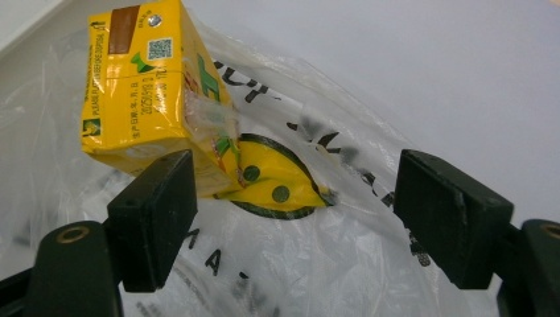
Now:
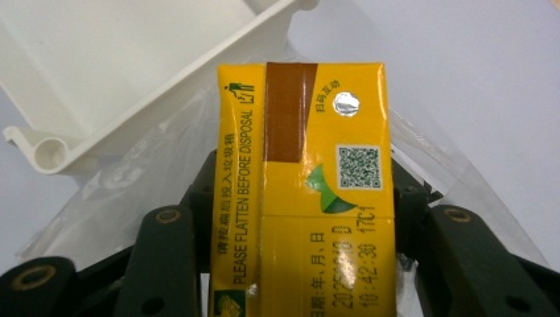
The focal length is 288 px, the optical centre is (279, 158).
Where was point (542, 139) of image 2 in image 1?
[441, 60]
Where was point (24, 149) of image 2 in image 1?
out of view
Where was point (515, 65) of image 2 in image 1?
[399, 0]
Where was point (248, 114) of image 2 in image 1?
moved
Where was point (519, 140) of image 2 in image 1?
[418, 66]
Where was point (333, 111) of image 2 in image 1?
moved
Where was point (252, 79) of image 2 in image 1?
moved
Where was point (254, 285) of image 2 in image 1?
moved
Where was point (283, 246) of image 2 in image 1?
moved
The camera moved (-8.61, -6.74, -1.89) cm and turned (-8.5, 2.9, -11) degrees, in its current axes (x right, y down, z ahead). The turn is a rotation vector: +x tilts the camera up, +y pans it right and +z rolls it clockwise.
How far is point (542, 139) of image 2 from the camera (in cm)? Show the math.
Match in image 1: (441, 60)
Lens distortion: small
Without the rotation = (441, 60) rotated by (8.5, -2.9, 11) degrees = (451, 47)
Parallax in y = 47 - 139 = -92 px
Pixels from centre = 47 - 158 = -111 px
Depth = (focal length * move down - pixels from centre * move ahead) / parallax = (288 * (-6.74) - (-111) * (-1.89)) / (-92) = (-1941.12 - 209.79) / (-92) = -2150.91 / (-92) = 23.4 cm
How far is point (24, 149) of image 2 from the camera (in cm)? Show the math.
Match in image 1: out of view, so can't triangulate
Depth ~ 14.5 cm
